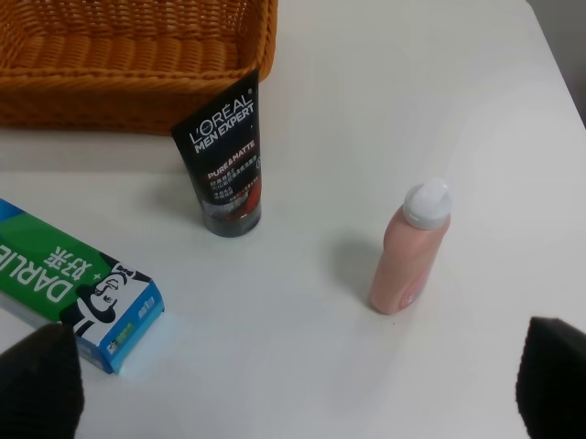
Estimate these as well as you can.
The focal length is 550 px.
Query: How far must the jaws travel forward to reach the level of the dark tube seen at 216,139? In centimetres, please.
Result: 26.2 cm
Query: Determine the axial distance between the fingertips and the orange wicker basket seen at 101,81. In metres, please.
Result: 0.333 m
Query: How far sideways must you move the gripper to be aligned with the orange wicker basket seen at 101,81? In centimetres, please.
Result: Left by 14.8 cm
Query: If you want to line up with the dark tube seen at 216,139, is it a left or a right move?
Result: Left
